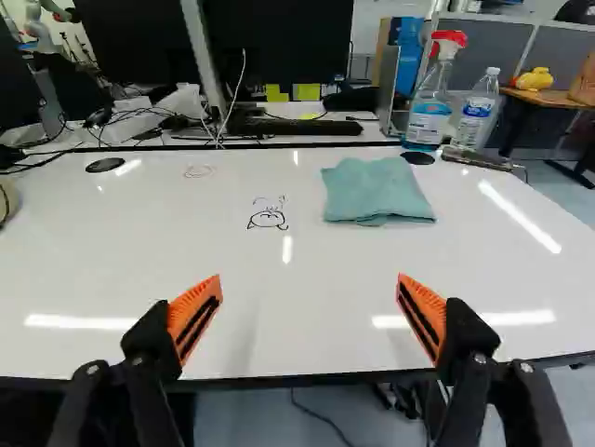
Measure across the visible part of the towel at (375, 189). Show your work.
True size ≈ 18.6 cm
Edge pixels: (327, 191), (421, 189)
Size in the image = √((421 − 327)² + (191 − 189)²) = 94 px
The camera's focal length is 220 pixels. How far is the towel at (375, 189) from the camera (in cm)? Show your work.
Depth = focal length × true size ÷ size in the image = 220 × 18.6 ÷ 94 = 43.5 cm
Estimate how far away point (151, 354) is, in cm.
10.7
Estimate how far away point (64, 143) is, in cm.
70.5
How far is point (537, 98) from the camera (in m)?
1.567
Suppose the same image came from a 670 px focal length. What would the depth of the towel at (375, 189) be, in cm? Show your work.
Depth = focal length × true size ÷ size in the image = 670 × 18.6 ÷ 94 = 132.6 cm
